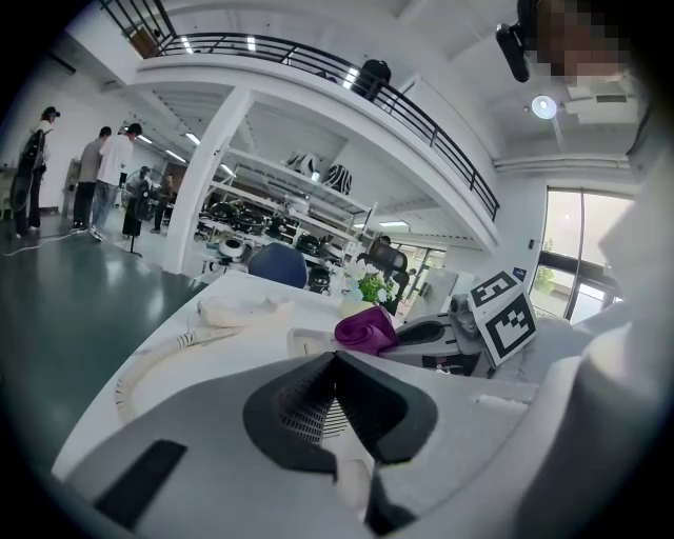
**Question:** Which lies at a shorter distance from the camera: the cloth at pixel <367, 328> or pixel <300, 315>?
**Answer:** the cloth at pixel <367, 328>

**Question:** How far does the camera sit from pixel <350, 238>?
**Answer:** 190.7 centimeters

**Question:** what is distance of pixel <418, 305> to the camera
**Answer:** 382.9 centimeters

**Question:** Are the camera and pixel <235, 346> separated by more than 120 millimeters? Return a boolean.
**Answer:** true

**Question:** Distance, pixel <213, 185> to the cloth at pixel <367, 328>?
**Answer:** 216.2 centimeters

